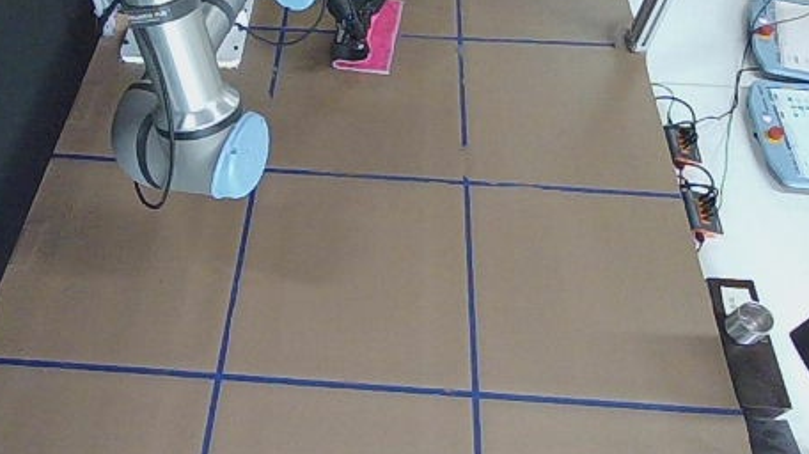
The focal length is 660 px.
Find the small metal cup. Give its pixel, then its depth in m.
(746, 323), 1.092 m
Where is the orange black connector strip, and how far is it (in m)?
(701, 208), 1.285 m
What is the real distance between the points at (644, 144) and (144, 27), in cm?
100.1
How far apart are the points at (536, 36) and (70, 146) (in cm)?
103.0
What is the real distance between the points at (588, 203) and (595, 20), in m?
0.525
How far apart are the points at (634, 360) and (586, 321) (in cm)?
9.1
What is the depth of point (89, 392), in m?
1.011
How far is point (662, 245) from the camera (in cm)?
116.2
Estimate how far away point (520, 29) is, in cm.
149.8
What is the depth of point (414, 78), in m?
1.398
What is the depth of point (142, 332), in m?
1.069
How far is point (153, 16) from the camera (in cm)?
72.6
